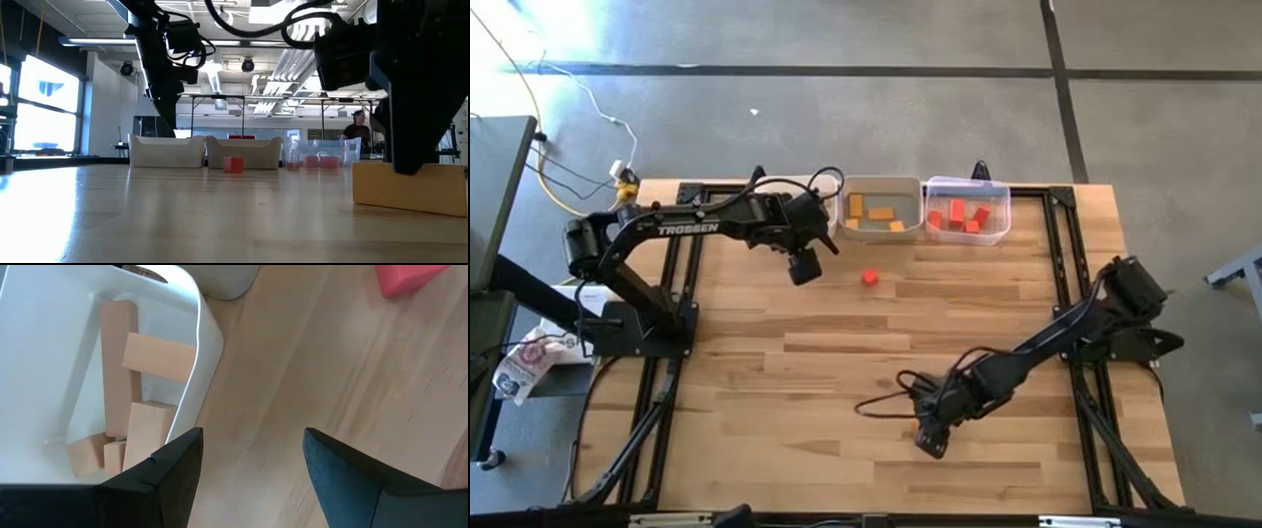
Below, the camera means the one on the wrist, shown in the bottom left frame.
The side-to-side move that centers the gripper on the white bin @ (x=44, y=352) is 17.1 cm to the left.
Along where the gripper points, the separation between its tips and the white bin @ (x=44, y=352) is 10.0 cm.
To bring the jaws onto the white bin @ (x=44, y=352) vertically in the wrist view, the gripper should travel 2.5 cm up.
